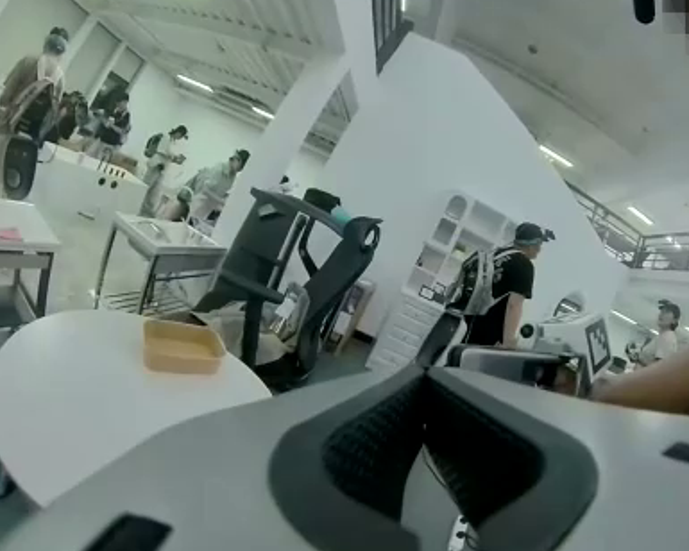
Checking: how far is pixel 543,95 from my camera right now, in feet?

13.9ft.

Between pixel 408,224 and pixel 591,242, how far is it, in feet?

7.6ft.

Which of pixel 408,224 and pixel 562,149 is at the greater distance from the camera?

Pixel 562,149.

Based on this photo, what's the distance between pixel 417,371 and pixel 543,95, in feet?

24.1ft.

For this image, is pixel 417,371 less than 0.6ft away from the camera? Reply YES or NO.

YES.

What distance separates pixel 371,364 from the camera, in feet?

7.8ft.

